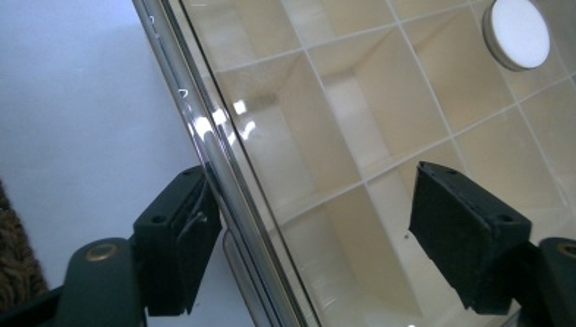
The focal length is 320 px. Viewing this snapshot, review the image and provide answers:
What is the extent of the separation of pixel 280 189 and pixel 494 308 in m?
0.113

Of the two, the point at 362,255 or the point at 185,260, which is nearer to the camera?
the point at 185,260

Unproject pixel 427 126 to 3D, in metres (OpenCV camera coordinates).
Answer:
(0.074, -0.020, 0.170)

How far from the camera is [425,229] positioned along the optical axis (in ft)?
0.302

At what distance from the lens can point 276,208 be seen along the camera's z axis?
0.168m

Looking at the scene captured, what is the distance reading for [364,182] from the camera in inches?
5.47

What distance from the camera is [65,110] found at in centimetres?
14.4

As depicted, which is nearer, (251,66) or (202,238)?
(202,238)

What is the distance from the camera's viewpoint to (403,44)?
0.529 feet

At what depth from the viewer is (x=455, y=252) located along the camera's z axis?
0.259ft

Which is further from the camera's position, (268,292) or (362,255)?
(362,255)

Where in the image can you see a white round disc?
(515, 31)

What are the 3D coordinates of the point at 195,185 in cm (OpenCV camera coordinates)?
(-2.4, 0.6, 8.2)

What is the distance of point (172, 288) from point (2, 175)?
115 millimetres

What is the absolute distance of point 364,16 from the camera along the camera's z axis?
0.181m

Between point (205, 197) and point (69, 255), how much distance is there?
94mm

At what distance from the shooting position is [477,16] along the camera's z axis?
7.16 inches

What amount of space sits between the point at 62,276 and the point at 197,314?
6.0cm
